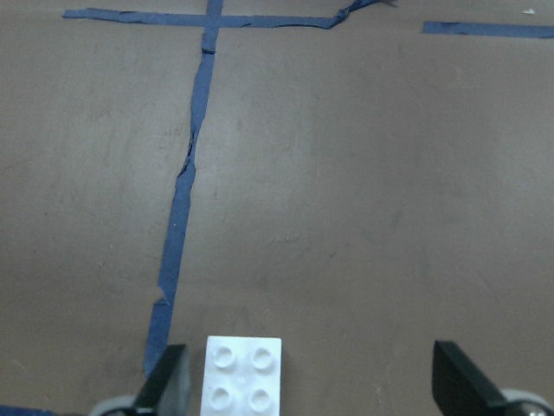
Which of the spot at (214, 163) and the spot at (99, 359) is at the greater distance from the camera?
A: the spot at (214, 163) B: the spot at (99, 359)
A: the spot at (214, 163)
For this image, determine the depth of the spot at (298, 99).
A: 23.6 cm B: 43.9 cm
A: 23.6 cm
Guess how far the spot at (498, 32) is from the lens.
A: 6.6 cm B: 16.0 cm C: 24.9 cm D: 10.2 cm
C: 24.9 cm
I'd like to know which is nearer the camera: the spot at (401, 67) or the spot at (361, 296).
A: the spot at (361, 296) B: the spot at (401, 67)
A: the spot at (361, 296)
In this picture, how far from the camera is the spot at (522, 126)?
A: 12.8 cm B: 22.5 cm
B: 22.5 cm
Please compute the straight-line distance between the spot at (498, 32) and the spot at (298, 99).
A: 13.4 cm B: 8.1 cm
A: 13.4 cm
